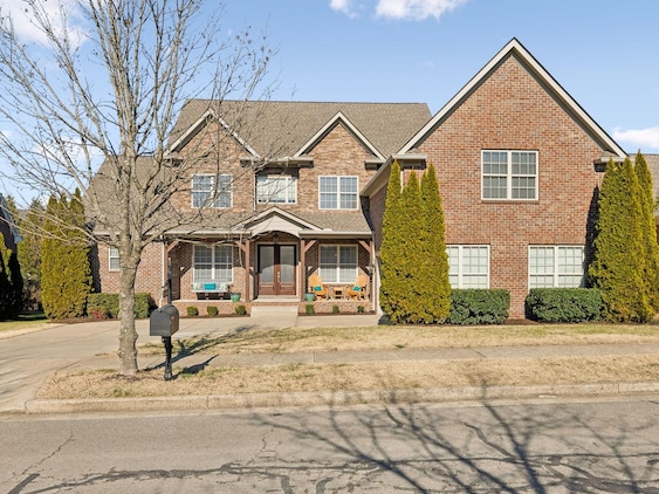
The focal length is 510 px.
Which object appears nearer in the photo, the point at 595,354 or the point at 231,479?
the point at 231,479

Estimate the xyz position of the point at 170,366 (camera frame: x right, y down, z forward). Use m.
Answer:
(-2.66, 2.00, 8.55)

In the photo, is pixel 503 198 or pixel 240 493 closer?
pixel 240 493

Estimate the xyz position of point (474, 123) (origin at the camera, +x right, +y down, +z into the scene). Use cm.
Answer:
(472, -401, 1647)

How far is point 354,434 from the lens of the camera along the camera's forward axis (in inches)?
243

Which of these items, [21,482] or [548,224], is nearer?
[21,482]

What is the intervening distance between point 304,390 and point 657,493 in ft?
15.4

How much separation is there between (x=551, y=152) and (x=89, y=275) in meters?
17.8

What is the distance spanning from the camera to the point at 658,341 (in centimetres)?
1193

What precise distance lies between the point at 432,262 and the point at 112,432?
10.8m

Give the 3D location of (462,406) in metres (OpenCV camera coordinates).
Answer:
(1.93, 2.31, 7.33)

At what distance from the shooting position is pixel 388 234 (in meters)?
16.0

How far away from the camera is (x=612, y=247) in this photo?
15630 millimetres

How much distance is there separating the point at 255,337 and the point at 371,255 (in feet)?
28.7

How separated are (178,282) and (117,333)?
20.5 feet

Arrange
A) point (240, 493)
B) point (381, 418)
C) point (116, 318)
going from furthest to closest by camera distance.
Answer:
point (116, 318), point (381, 418), point (240, 493)

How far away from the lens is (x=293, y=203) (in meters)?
22.2

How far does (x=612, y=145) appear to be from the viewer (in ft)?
54.2

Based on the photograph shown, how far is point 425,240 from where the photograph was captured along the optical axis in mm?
15412

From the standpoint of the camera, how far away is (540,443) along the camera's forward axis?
5784 mm

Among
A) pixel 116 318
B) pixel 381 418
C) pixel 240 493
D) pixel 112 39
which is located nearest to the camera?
pixel 240 493

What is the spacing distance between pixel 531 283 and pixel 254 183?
1126 cm

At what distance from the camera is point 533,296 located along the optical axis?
1609cm
